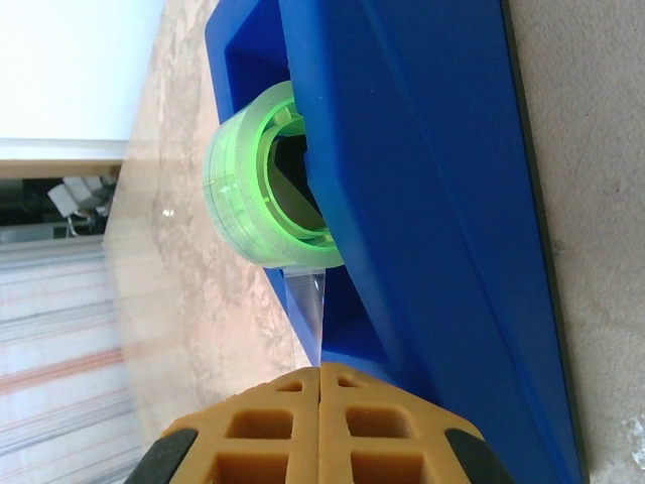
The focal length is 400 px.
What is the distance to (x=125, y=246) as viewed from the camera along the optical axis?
25.28 inches

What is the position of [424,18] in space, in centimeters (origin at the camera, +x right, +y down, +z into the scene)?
(2.2, -4.8, 8.5)

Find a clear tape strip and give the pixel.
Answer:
(310, 314)

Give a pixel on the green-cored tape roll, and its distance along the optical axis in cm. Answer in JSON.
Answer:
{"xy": [264, 182], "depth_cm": 8.0}

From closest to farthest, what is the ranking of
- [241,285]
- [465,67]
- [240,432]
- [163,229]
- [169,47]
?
[240,432] < [465,67] < [241,285] < [169,47] < [163,229]

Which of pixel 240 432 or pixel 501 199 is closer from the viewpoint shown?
pixel 240 432

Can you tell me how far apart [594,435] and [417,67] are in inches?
4.20

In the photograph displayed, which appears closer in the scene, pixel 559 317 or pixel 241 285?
pixel 559 317

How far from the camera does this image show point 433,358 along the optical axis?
8.2 cm

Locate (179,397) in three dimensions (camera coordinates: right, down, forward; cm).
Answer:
(-17.5, 18.9, 47.3)

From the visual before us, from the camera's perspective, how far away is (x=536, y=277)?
100 millimetres

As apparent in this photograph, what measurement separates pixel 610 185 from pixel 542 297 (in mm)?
32

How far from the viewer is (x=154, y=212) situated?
459 millimetres

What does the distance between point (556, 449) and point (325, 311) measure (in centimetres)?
6.7

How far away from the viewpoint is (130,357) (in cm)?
74.7

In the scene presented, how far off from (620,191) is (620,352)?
4.0 centimetres

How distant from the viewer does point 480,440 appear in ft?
0.200

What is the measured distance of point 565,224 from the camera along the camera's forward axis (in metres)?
0.105

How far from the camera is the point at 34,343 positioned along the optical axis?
759 millimetres
